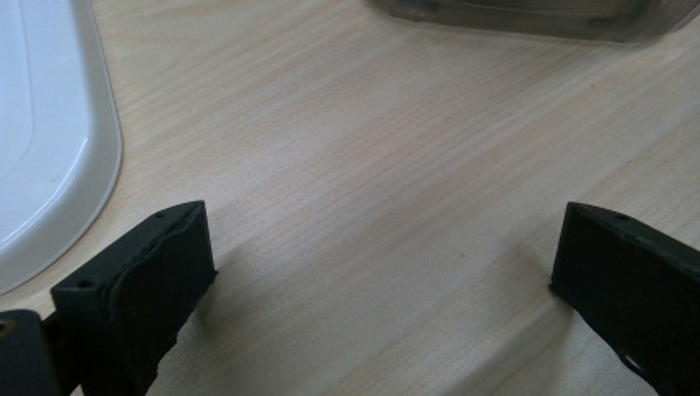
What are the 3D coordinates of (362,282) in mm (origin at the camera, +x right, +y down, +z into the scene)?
(3, 23, 99)

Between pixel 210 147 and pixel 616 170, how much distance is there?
0.433 feet

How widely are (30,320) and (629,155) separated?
157 mm

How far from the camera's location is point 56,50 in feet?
0.400

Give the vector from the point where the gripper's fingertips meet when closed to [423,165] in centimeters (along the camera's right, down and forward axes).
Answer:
(1.4, -1.8, 0.2)

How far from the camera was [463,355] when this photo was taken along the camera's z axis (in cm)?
9.1

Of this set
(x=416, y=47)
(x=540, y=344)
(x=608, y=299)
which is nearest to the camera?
(x=608, y=299)

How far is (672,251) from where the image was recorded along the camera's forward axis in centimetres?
6.3

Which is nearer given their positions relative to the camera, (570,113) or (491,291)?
(491,291)

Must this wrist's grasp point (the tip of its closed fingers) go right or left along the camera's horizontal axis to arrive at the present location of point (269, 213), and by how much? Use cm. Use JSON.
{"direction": "left", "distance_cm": 3.4}

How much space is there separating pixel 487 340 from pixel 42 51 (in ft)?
0.553

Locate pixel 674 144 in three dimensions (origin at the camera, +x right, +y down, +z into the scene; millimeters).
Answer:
(108, -18, 118)

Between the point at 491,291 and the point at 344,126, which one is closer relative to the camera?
the point at 491,291

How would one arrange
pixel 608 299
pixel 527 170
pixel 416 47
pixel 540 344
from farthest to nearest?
pixel 416 47 → pixel 527 170 → pixel 540 344 → pixel 608 299

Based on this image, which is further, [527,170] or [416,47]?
[416,47]

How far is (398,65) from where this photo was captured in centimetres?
13.4

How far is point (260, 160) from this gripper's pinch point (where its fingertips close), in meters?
0.043

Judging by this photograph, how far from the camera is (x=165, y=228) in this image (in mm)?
72

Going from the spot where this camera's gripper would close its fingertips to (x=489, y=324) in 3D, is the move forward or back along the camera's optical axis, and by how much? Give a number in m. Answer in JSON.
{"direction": "back", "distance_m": 0.019}

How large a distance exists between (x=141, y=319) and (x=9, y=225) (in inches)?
2.45

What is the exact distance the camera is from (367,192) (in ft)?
0.364

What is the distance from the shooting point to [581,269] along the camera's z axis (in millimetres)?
78

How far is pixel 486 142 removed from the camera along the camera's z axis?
11.9 centimetres

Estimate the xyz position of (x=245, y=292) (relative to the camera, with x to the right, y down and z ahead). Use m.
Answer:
(-0.029, 0.026, 0.098)

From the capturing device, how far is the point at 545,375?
89mm

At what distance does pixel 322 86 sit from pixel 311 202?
4.6 cm

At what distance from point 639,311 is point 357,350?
6.1cm
